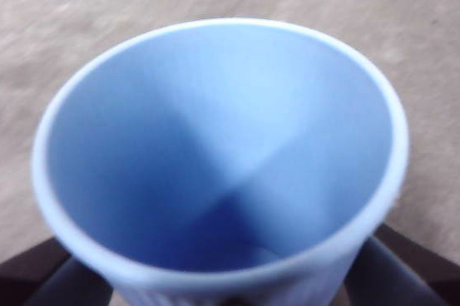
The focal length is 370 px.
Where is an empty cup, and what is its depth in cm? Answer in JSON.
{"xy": [224, 158], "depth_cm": 14.1}
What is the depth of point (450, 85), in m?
0.249
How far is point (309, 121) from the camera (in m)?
0.117
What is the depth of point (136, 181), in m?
0.119
